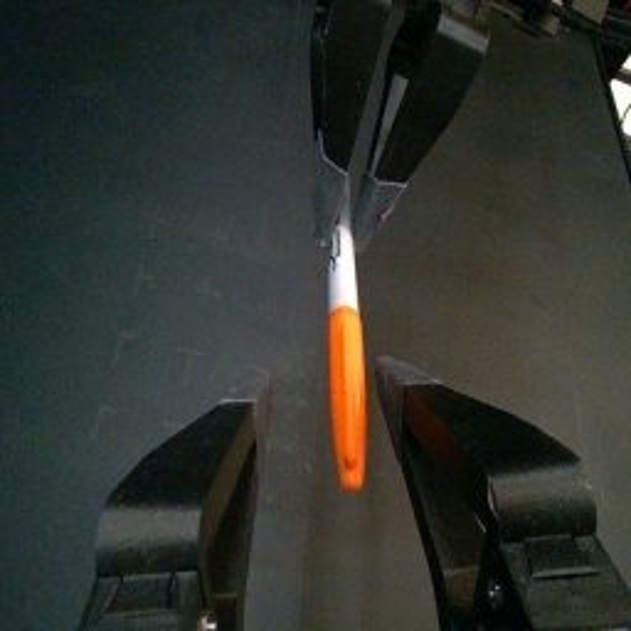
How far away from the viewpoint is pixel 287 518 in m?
0.256

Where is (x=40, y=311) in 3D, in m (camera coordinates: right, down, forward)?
(-0.201, -0.005, 0.279)

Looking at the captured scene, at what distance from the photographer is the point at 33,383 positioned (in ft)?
0.858

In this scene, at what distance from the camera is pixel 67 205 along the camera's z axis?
0.312 meters

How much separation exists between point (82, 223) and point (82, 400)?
11.3cm

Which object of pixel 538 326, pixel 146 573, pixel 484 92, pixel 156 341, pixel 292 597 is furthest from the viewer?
pixel 484 92

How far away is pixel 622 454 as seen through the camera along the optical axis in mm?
309

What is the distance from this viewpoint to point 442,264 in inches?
13.69

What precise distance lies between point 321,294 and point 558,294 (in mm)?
224

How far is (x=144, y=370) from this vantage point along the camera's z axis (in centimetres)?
27.5

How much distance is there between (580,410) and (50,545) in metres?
0.394

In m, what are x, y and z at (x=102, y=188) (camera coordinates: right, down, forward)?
(-0.179, -0.083, 0.322)

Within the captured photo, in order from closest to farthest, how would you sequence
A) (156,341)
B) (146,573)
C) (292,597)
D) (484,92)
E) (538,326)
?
(146,573), (292,597), (156,341), (538,326), (484,92)

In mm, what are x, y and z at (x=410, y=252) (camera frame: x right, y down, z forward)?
(86, -45, 347)

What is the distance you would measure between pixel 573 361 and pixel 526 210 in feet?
0.402

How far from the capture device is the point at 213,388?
278 millimetres

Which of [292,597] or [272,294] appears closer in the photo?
[292,597]

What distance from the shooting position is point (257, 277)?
314 mm

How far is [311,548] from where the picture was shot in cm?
25.2

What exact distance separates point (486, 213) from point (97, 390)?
1.175 feet

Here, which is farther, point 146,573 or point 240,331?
point 240,331

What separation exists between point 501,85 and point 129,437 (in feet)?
1.567

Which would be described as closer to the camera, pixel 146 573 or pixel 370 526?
pixel 146 573
